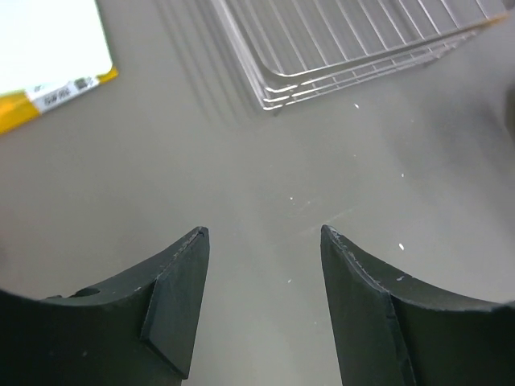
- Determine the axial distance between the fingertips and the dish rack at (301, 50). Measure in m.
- 0.333 m along the approach axis.
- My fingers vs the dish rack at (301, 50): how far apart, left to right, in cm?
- Close to 4.9 cm to the right.
